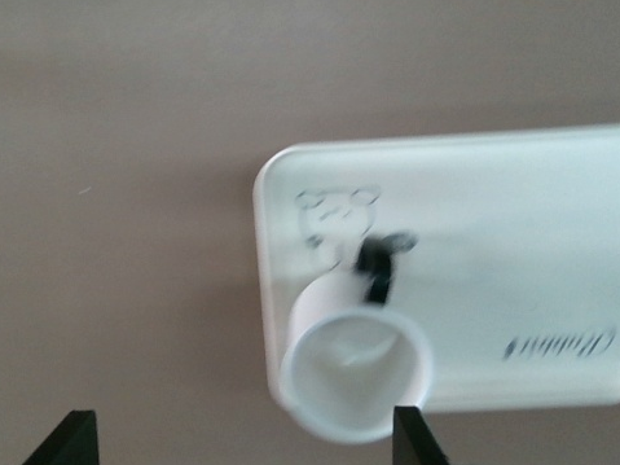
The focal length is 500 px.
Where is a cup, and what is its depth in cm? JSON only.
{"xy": [357, 360], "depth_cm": 40.4}
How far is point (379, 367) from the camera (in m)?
0.392
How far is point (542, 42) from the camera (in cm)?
34.4
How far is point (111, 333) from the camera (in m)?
0.410
